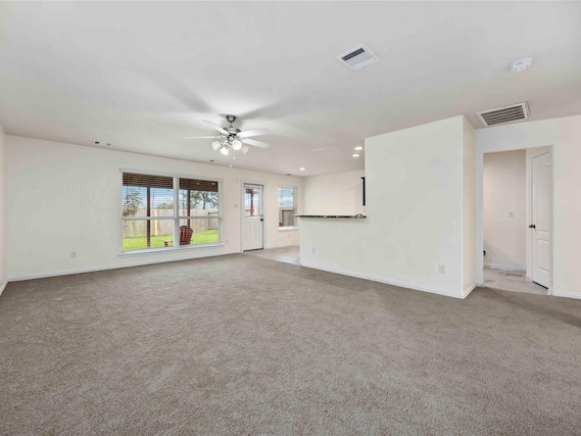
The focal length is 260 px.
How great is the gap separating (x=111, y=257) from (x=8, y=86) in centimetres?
346

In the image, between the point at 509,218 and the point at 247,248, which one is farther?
the point at 247,248

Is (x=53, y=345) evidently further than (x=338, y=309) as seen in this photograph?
No

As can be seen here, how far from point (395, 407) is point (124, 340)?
85.7 inches

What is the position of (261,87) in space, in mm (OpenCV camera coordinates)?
(-299, -1326, 2620)

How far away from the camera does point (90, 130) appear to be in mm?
3843

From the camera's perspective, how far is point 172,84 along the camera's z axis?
8.22 ft

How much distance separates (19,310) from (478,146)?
6435 millimetres

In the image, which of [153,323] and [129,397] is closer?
[129,397]

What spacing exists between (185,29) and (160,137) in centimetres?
287

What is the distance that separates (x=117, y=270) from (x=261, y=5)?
206 inches

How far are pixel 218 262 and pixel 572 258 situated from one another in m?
5.78

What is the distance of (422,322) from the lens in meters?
2.70

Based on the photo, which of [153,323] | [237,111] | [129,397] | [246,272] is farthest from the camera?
[246,272]

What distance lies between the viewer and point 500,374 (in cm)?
185

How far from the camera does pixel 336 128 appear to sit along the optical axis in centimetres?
397

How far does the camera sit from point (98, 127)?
371 cm

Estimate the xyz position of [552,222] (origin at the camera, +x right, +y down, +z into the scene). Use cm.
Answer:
(355, 6, 371)

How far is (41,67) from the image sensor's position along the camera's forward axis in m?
2.18

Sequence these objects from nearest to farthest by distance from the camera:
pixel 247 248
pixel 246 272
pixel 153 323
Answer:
pixel 153 323 → pixel 246 272 → pixel 247 248

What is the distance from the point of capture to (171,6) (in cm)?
158

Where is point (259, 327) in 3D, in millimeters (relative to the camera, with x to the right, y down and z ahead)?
(-308, 1070, 2520)

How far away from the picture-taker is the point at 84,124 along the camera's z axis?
11.7ft
